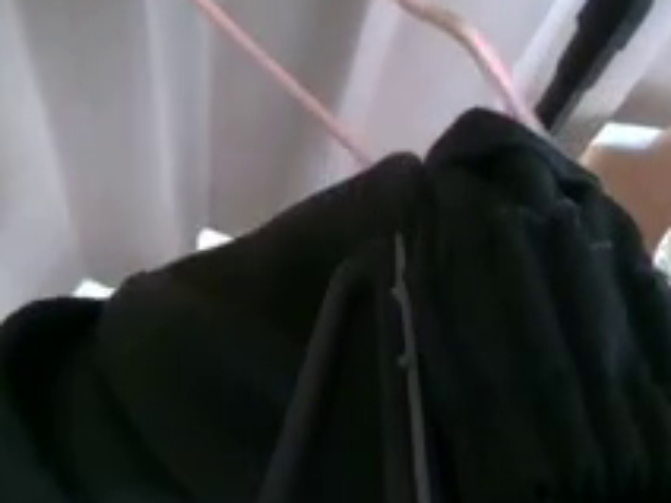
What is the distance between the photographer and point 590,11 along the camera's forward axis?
59.0cm

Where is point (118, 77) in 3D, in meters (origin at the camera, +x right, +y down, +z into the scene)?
(-0.171, -0.137, 0.832)

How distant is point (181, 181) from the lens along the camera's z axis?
1.040m

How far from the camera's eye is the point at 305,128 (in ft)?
3.493

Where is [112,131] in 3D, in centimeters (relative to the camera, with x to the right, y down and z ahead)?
(-19.3, -10.4, 91.4)

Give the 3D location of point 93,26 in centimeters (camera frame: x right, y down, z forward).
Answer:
(-17.8, -16.5, 77.8)

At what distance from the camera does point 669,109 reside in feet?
4.920

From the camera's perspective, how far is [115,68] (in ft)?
2.704

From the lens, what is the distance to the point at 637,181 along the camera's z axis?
4.997 ft

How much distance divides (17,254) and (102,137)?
0.181m

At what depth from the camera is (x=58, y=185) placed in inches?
39.75

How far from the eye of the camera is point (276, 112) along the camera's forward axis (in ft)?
3.419

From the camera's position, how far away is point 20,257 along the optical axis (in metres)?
1.038
